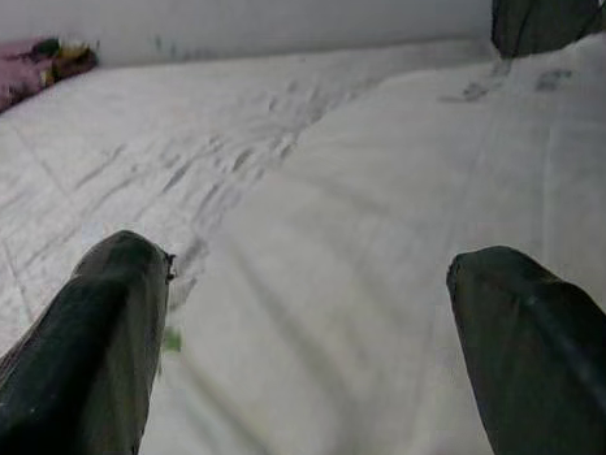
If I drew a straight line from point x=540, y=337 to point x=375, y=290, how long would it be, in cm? 14.5
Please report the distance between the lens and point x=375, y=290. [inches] 8.6
